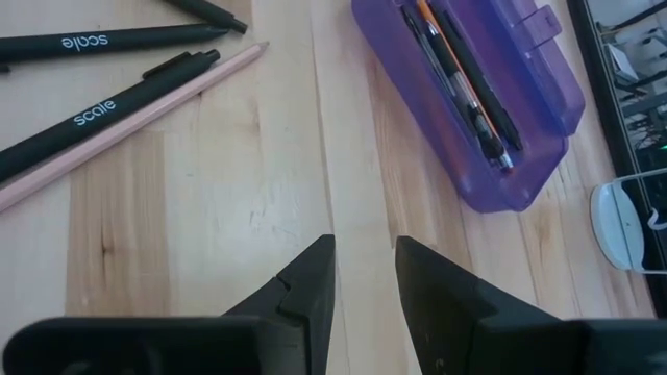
- If the robot must leave behind whichever item appears nearer the bottom of the photo, which of the pale pencil @ <28, 182> or the black pen @ <168, 76> does it take?
- The black pen
- From the camera's perspective, is 'to the left of the pale pencil @ <28, 182>' a wrong description of where the black pen @ <168, 76> is?
- Yes
- If the image's left-right axis were kept as is, which side of the pale pencil @ <28, 182> would the black pen @ <168, 76> be on: right or left?
- Right
